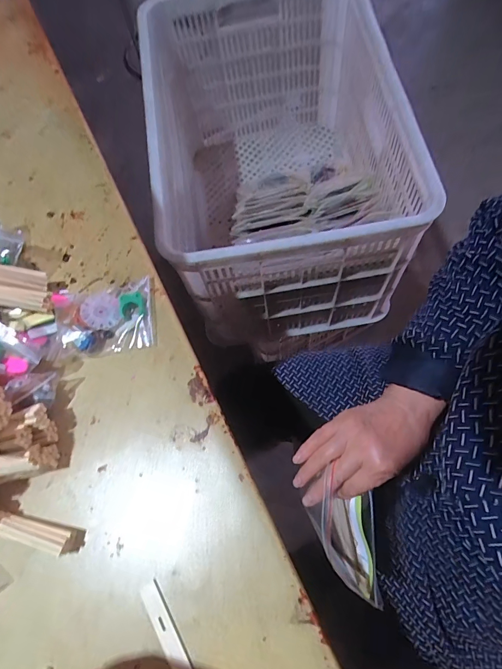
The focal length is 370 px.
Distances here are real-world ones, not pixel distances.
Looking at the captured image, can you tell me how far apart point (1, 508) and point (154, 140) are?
0.57m

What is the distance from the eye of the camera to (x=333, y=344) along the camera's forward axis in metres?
1.11

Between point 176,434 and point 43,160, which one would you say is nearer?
point 176,434

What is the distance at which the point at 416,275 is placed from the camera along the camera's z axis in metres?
1.26

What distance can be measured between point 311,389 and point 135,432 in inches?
10.60

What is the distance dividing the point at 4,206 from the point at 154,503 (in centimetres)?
40.7

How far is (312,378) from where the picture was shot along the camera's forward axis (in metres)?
0.55

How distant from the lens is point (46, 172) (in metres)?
0.50

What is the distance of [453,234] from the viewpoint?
148.5cm

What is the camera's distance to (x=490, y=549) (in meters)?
0.22

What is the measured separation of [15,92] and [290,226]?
442 millimetres

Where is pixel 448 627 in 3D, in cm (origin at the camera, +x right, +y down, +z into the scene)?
(22.6, 33.5, 37.2)

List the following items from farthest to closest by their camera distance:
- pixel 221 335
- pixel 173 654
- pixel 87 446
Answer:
pixel 221 335, pixel 87 446, pixel 173 654

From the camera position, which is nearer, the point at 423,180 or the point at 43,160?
the point at 43,160

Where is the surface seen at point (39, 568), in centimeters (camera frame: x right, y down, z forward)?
(-19.0, 21.1, 31.5)

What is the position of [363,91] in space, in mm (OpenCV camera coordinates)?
(217, -454, 769)

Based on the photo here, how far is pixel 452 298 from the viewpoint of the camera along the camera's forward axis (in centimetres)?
37.4

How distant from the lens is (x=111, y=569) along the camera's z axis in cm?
30.6

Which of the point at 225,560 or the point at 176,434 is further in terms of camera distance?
the point at 176,434

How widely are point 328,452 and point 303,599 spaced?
0.13 m

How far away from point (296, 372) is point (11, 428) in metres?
0.36

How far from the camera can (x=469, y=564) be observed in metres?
0.33

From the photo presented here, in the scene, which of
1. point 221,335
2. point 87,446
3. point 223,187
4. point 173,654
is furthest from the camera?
point 223,187
